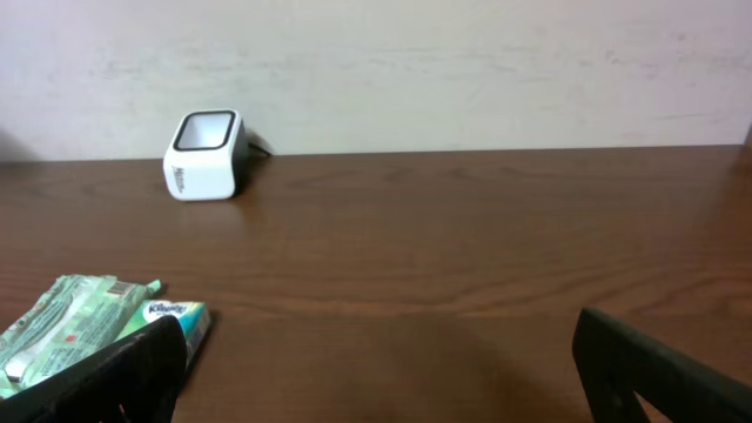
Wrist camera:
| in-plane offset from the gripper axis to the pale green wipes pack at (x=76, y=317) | left: 0.224 m, down: 0.121 m |
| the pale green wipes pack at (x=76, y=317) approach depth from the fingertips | 0.152 m |
